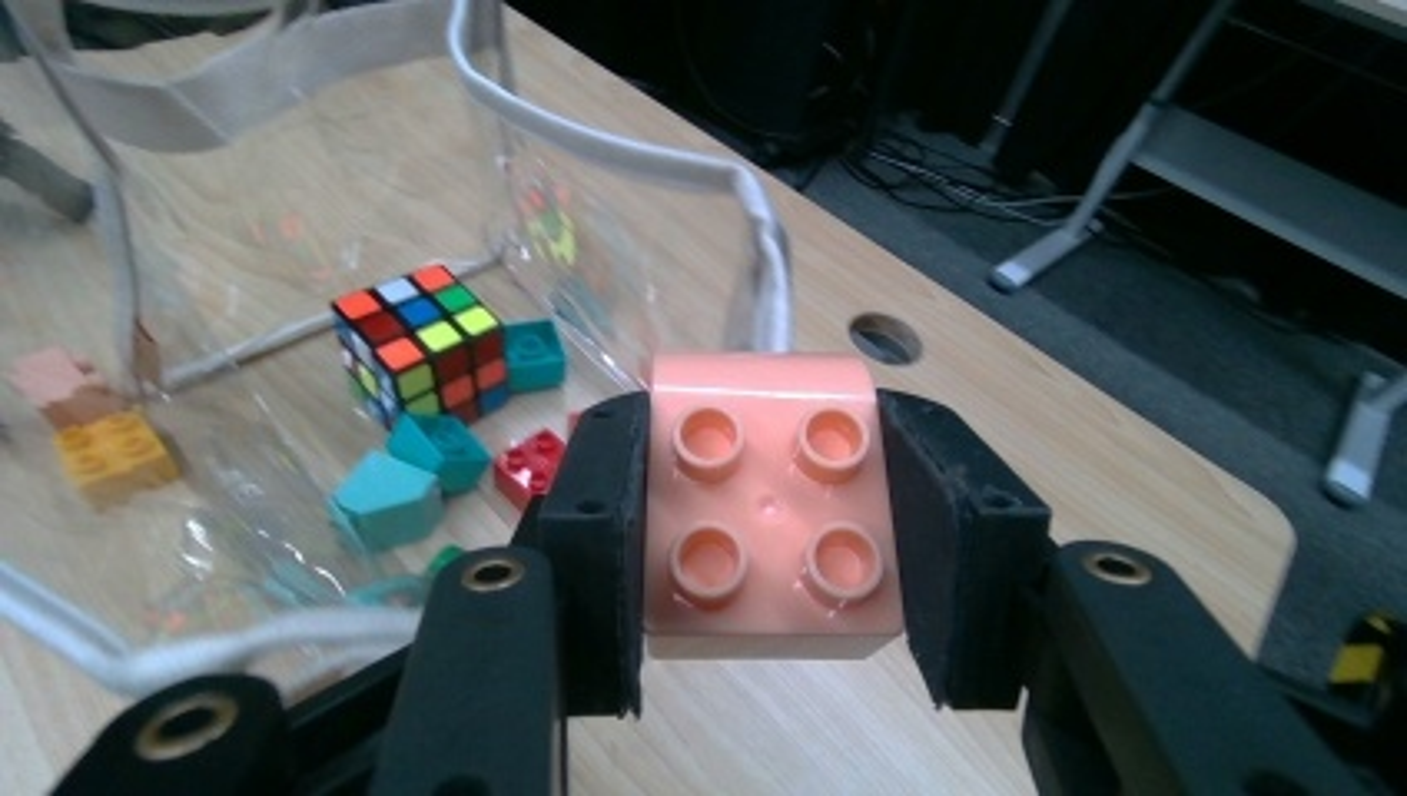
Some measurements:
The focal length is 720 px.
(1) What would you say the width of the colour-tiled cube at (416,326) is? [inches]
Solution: 2.9in wide.
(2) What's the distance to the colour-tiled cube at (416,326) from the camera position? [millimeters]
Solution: Approximately 320mm.
